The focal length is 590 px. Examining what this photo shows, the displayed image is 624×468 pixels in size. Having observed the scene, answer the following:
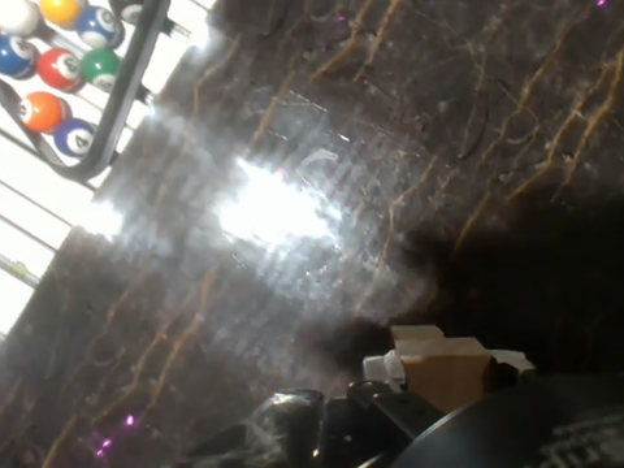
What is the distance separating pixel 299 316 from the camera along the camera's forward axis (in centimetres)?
37.5

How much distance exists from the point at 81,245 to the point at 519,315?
0.28m

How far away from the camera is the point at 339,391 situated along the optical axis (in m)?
0.37

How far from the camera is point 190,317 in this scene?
0.38m

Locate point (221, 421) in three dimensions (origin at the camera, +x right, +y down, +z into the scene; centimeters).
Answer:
(-5.7, 11.9, 37.7)

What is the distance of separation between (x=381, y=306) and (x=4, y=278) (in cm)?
24.1

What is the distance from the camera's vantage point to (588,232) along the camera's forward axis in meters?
0.37

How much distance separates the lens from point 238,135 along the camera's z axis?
0.38 m

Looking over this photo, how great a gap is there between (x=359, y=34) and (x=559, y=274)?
0.20 metres

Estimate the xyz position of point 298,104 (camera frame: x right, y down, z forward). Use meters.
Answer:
(-0.009, -0.082, 0.375)

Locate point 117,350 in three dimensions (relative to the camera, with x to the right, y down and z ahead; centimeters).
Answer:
(-12.3, 7.4, 38.0)

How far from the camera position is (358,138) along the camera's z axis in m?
0.37

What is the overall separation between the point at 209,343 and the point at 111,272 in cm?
7.7

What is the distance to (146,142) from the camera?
379 mm

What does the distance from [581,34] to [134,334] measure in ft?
1.12

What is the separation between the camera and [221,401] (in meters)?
0.38

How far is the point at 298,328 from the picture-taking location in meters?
0.38

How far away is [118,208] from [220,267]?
0.07 metres
